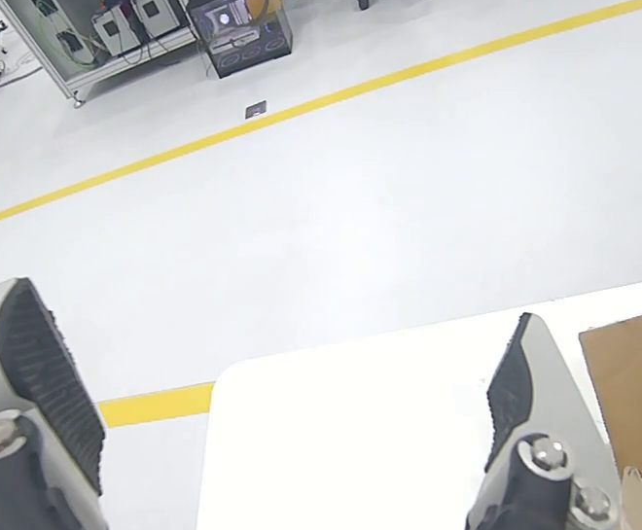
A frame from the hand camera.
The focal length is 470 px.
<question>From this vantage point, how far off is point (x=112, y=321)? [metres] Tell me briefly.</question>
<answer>Close to 1.73 m.</answer>
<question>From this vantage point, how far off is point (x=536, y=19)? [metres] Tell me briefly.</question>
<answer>Close to 2.21 m.</answer>
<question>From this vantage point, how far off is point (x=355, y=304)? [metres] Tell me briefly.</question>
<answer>Close to 1.46 m.</answer>
